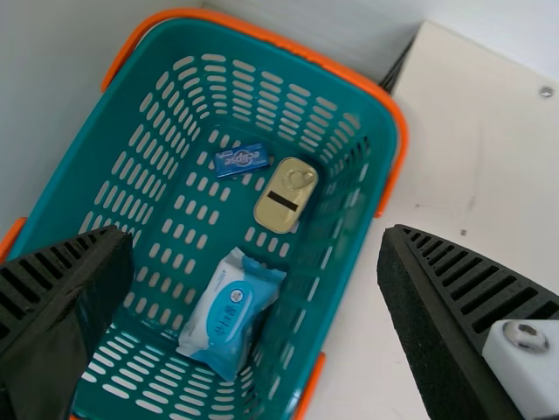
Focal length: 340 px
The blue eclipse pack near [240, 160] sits 48.2 cm from the camera.
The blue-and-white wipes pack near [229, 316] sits 40.9 cm from the camera.
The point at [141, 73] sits 31.7 cm from the camera.
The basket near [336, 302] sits 28.0 cm from the camera.
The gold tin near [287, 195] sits 45.4 cm from the camera.
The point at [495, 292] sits 8.0 cm from the camera.
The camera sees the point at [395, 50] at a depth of 46.9 cm.
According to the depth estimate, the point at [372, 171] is 32.8 cm from the camera.
